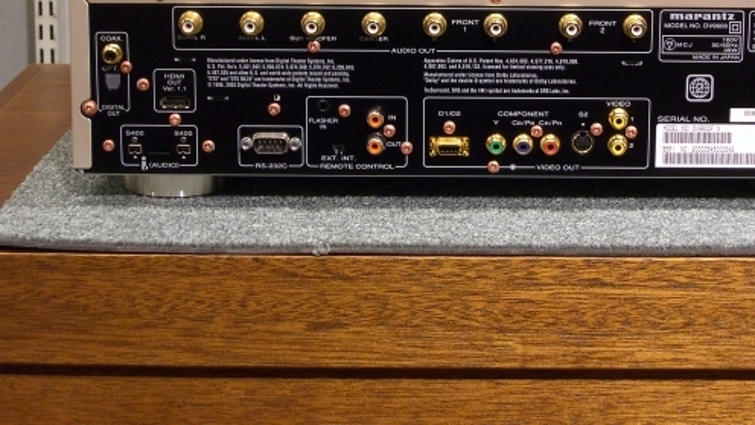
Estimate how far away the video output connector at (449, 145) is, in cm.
100.3
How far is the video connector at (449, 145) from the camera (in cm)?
100.3
